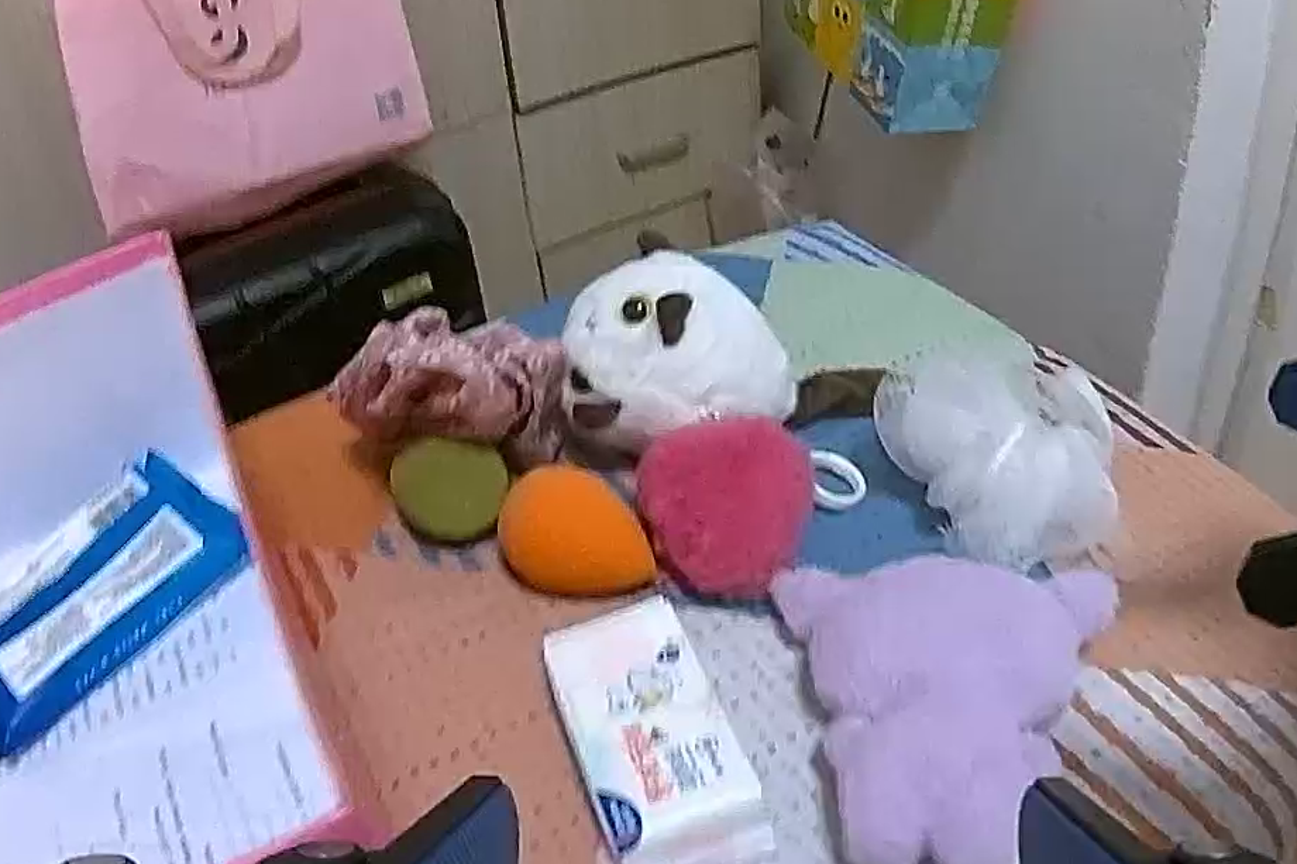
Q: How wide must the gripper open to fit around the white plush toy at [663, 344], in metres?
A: 0.074 m wide.
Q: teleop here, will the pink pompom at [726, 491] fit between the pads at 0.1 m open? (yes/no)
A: yes
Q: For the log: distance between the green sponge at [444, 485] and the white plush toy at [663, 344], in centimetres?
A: Just about 8.9 cm.
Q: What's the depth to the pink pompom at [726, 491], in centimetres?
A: Around 33.3 cm.
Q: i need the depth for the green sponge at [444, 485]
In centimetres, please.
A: It's about 34.9 cm away.
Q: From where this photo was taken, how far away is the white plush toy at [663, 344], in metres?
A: Looks like 0.354 m.
